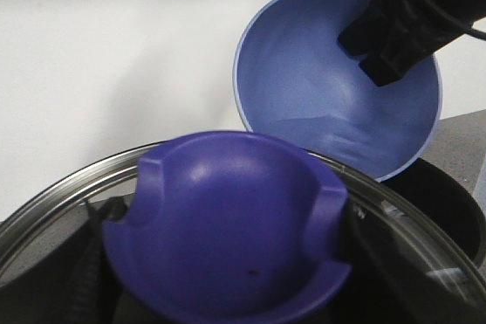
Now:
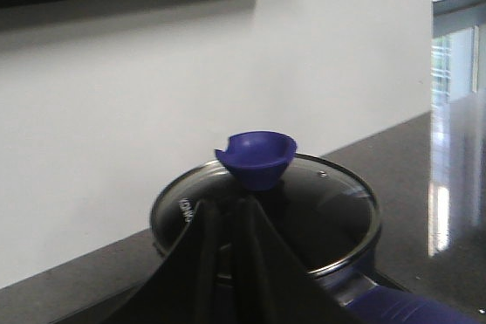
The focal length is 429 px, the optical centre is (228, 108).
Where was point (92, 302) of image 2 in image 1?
hidden
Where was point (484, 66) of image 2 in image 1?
out of view
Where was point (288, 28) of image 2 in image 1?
out of view
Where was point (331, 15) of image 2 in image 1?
out of view
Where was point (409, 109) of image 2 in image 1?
[477, 101]
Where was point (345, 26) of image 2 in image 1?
hidden
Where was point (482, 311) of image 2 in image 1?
out of view
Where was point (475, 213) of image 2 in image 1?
out of view
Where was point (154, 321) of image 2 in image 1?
on the gripper
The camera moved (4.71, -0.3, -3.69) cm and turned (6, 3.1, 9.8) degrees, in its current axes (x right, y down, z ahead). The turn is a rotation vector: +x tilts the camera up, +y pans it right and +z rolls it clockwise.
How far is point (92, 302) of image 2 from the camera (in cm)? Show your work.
Match in image 1: hidden, so can't triangulate
Depth ≈ 45.9 cm
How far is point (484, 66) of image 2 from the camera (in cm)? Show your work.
Match in image 1: out of view, so can't triangulate
Depth ≈ 151.8 cm
